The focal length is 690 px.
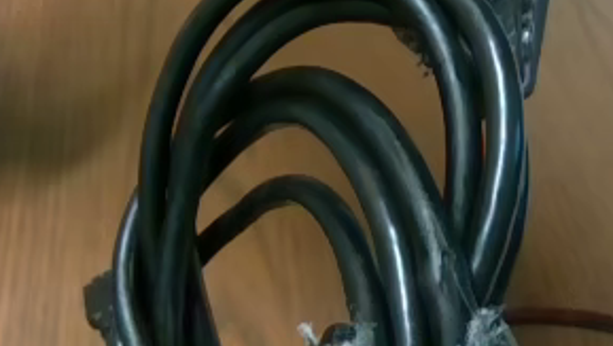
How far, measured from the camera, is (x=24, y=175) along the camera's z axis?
18.78 inches

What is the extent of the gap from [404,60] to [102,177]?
0.285 metres

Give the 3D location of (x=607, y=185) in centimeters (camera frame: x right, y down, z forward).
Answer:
(26.8, 1.1, 58.3)

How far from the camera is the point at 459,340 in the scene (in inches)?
3.12

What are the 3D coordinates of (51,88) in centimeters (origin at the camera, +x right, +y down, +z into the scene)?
(-18.3, -6.3, 53.1)

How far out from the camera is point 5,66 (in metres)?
0.537

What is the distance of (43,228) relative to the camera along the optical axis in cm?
45.3

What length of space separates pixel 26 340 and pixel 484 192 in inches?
14.55

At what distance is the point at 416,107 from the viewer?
584 millimetres

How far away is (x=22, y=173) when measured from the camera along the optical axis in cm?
47.7

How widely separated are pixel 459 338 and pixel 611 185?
0.566 m

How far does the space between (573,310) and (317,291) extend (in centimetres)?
19.1

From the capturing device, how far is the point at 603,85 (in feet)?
2.250

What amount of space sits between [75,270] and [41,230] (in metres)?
0.037

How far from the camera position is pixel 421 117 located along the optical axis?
57.5cm

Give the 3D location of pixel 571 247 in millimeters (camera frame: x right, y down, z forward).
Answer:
(212, 59, 527)

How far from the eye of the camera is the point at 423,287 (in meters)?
0.085
